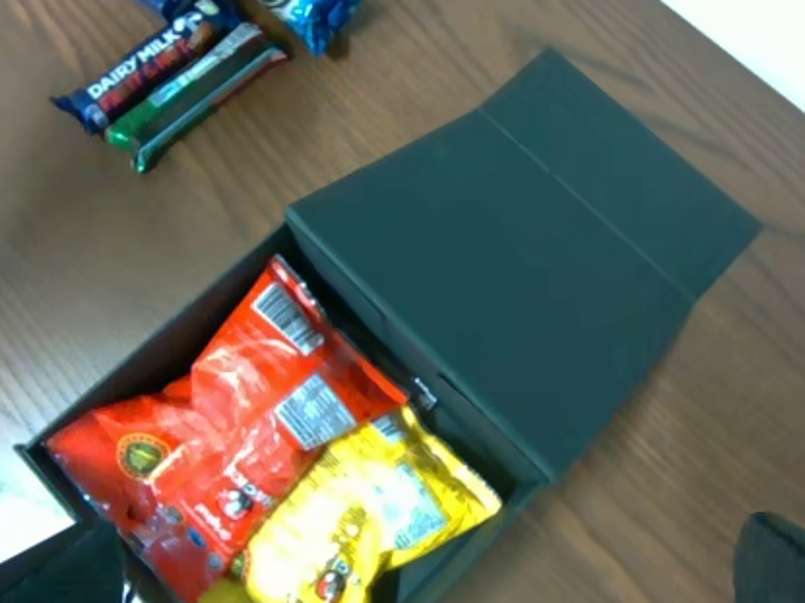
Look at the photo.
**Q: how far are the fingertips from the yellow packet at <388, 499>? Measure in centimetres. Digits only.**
25.3

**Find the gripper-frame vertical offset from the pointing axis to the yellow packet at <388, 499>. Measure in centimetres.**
down by 15.2

